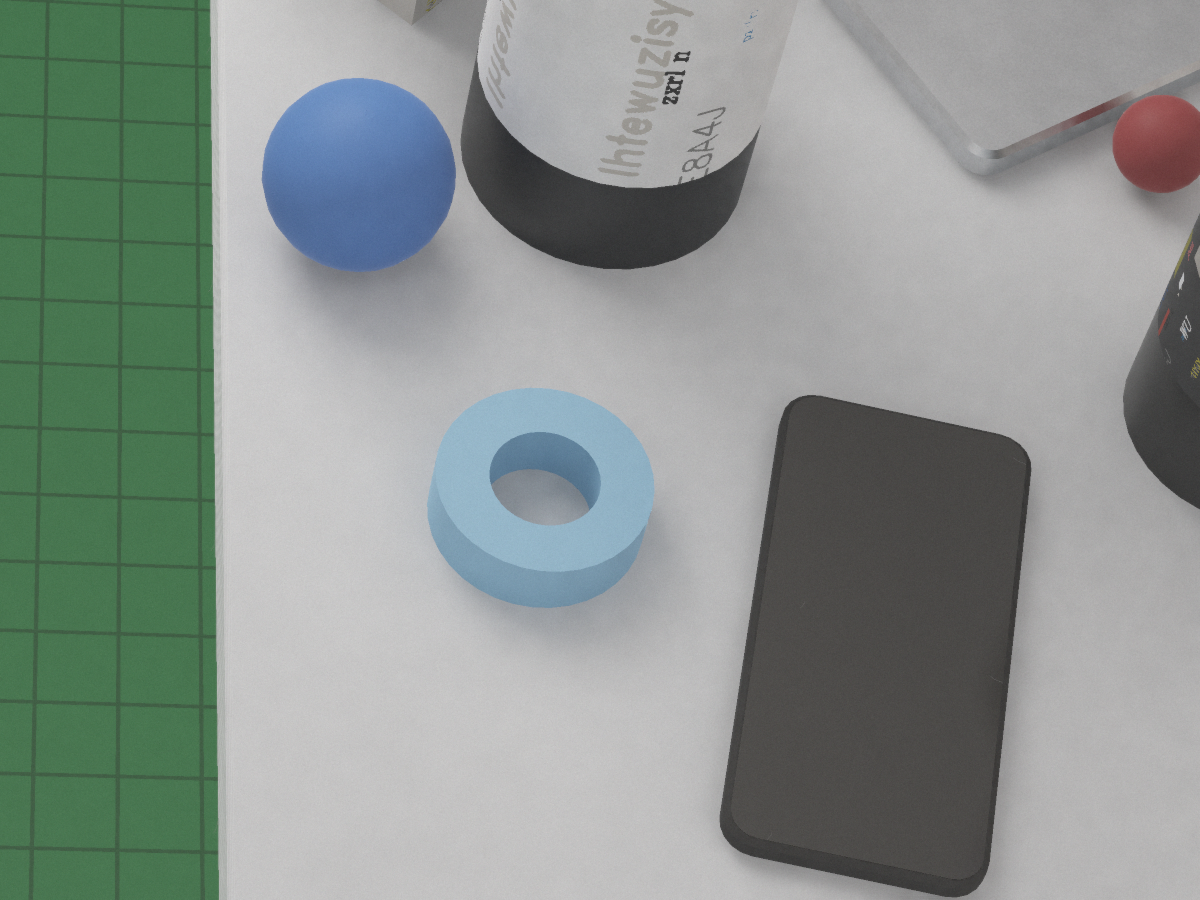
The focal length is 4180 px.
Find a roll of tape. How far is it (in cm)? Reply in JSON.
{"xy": [521, 545], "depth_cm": 117.0}
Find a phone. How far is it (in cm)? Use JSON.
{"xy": [879, 648], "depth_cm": 118.3}
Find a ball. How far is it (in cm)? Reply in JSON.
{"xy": [358, 174], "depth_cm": 119.6}
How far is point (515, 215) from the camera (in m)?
1.249
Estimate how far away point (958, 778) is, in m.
1.162
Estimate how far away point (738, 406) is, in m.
1.233
